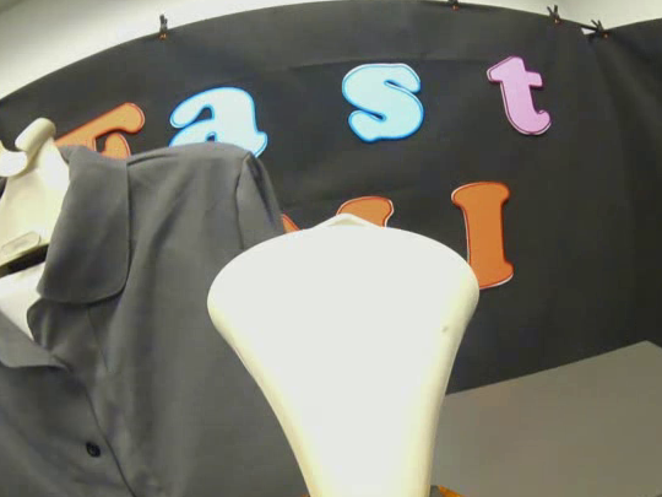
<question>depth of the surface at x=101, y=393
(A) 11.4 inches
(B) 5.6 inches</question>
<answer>(A)</answer>
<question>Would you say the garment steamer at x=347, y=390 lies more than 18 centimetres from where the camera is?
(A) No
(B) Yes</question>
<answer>(A)</answer>
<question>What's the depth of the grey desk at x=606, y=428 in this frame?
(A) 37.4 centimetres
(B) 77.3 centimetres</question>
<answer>(A)</answer>
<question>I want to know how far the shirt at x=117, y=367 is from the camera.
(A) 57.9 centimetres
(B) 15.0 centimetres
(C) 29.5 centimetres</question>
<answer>(C)</answer>
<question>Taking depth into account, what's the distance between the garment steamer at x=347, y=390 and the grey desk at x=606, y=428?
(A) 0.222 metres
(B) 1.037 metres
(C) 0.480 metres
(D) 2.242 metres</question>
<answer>(C)</answer>
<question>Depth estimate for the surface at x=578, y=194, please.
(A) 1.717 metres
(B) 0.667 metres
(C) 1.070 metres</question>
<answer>(C)</answer>
